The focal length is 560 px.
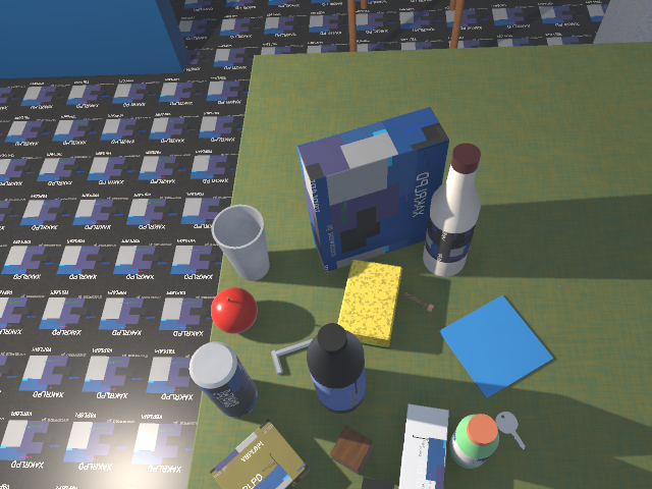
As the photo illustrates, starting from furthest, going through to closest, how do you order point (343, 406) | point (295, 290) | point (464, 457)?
point (295, 290) > point (343, 406) > point (464, 457)

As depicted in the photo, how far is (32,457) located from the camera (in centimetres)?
153.9

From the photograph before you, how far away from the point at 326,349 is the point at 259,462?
193mm

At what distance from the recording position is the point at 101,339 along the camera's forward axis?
1.706m

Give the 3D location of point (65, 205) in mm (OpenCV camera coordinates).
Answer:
(-931, -140, 1987)

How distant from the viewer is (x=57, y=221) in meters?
1.952

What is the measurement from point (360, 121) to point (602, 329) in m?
0.494

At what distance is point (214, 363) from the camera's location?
1.982 feet

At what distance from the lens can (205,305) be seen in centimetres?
174.1

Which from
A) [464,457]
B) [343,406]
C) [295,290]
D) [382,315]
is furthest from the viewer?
[295,290]

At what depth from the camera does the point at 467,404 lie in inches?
27.26

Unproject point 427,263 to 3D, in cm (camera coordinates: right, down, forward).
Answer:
(14.3, 2.7, 78.4)

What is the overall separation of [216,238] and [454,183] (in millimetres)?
306

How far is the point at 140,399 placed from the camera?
1.600 m

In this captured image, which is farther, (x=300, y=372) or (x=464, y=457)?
(x=300, y=372)

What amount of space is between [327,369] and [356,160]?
233 mm

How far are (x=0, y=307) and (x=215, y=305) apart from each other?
139.9 cm

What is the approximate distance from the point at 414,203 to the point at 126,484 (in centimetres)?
121.7

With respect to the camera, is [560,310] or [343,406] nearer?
[343,406]

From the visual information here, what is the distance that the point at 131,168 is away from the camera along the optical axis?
6.732 ft

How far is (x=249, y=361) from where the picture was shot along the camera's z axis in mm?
743

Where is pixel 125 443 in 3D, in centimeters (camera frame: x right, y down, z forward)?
(-55.5, 55.2, 153.9)
